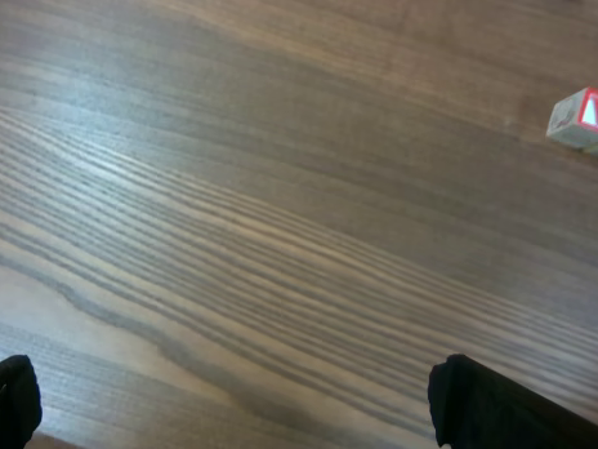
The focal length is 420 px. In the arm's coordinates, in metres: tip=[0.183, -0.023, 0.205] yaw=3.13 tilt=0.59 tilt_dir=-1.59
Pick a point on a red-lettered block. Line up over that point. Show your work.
Red-lettered block: pixel (584, 121)
Going straight down, the gripper lands at: (236, 314)
Gap right in the image ≈ 0.247 m
Gap up in the image ≈ 0.142 m
Image right, in the arm's axes = (cos(yaw), sin(yaw)) = (cos(3.13), sin(3.13)) = (-1.000, 0.012)
Image up, in the arm's axes = (-sin(yaw), cos(yaw)) = (-0.012, -1.000)
Move = gap right · image right + gap up · image up = 0.247 · (-1.000, 0.012) + 0.142 · (-0.012, -1.000) = (-0.249, -0.139) m
Target = tip + move = (0.183, -0.023) + (-0.249, -0.139) = (-0.066, -0.162) m
Length of the move = √((-0.249)² + (-0.139)²) = 0.285 m
Lined up before moving (within 0.02 m)? 0.285 ≥ 0.02, so no
